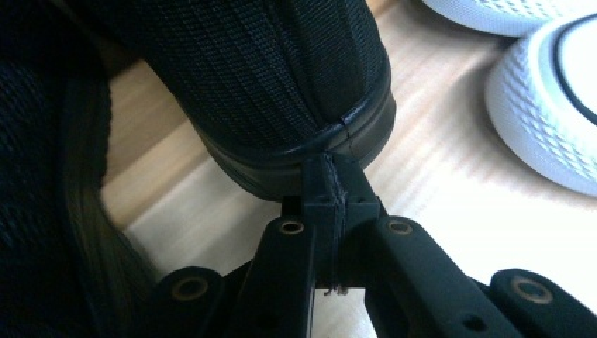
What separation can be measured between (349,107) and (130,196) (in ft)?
0.397

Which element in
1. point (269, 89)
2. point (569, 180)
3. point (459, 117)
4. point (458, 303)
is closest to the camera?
point (458, 303)

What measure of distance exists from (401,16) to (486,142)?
0.089 meters

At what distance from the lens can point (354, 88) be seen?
11.8 cm

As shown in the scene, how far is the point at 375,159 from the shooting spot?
0.155m

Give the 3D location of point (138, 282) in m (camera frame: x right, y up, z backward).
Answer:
(-0.072, -0.051, -0.136)

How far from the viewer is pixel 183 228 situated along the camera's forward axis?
0.152m

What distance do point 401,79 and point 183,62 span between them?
119mm

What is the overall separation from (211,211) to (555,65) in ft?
0.528

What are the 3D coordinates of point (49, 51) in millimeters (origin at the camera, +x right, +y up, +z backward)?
(-122, 58, -148)

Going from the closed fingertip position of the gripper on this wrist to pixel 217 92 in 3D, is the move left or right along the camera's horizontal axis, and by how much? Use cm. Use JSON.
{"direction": "left", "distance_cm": 3.7}

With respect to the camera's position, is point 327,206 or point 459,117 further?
point 459,117

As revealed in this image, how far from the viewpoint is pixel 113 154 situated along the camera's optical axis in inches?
6.58

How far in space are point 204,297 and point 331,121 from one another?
0.259ft

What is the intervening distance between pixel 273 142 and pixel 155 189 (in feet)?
0.264

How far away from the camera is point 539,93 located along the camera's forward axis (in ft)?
0.389

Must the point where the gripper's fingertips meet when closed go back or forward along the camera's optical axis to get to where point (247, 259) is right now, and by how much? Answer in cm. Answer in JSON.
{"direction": "forward", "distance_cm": 3.1}

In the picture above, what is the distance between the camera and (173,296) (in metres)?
0.056

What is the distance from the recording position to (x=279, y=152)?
10.7cm

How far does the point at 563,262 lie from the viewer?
13.2 centimetres

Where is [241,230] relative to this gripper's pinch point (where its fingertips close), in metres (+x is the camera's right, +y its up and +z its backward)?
(-0.037, -0.022, -0.036)

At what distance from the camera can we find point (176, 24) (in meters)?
0.085

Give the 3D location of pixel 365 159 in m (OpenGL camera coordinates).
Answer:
(0.032, 0.005, -0.145)

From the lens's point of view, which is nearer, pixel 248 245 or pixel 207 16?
pixel 207 16

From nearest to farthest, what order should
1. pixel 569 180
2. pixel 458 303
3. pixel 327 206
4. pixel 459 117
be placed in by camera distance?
pixel 458 303
pixel 327 206
pixel 569 180
pixel 459 117

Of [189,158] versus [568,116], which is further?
[189,158]

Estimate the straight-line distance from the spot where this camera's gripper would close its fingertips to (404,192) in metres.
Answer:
0.054
